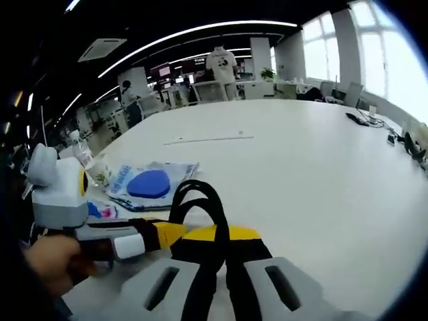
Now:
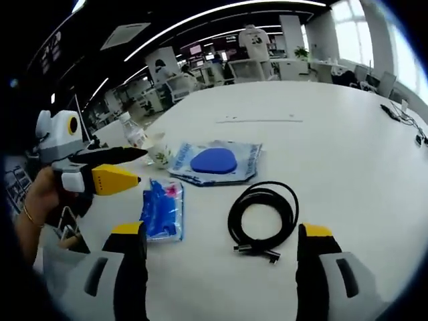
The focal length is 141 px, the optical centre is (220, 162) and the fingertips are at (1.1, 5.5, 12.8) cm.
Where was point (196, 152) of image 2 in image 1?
[134, 175]
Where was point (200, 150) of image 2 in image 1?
[138, 172]
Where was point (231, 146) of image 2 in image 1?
[168, 168]
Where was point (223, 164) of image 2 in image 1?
[155, 187]
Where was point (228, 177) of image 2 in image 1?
[157, 202]
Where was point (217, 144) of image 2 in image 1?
[155, 165]
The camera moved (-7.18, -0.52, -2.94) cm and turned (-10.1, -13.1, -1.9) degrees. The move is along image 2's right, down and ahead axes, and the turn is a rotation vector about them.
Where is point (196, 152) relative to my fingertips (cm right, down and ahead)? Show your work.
In image 1: (134, 175)
Lens distortion: too large to triangulate
Estimated depth ~ 36.2 cm
Right of the camera = (x - centre x) * depth / focal length = (196 - 220) * 36.2 / 141 = -6.2 cm
Down from the camera = (y - centre y) * depth / focal length = (152 - 162) * 36.2 / 141 = -2.6 cm
From the fingertips = (right, down, depth) - fingertips = (-6.2, -2.6, 36.2) - (1.1, 5.5, 12.8) = (-7.3, -8.1, 23.4) cm
Between the fingers? no
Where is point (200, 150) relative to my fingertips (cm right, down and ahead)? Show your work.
In image 1: (138, 172)
Lens distortion: too large to triangulate
Estimated depth ~ 36.5 cm
Right of the camera ~ -5.3 cm
Down from the camera ~ -3.3 cm
From the fingertips = (right, down, depth) - fingertips = (-5.3, -3.3, 36.5) - (1.1, 5.5, 12.8) = (-6.4, -8.8, 23.7) cm
Between the fingers? no
